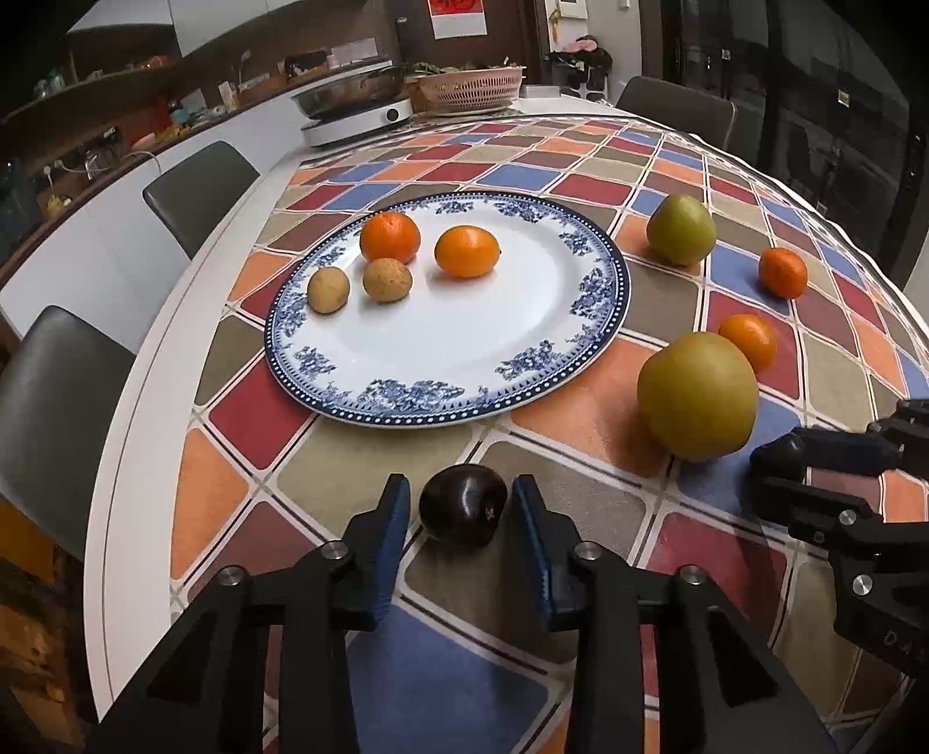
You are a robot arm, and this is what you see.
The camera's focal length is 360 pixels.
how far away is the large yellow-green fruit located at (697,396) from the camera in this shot It's 0.097 m away.
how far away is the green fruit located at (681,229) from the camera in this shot It's 0.168 m away.
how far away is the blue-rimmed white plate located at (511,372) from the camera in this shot It's 0.148 m away.
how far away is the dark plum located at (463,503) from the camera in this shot It's 0.105 m away.
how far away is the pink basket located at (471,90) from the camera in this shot It's 0.509 m away.
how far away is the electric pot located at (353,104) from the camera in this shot It's 0.511 m away.
